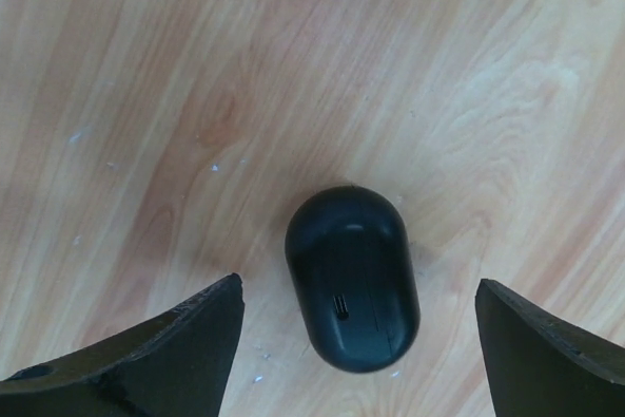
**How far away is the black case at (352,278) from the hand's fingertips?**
approx 0.3 inches

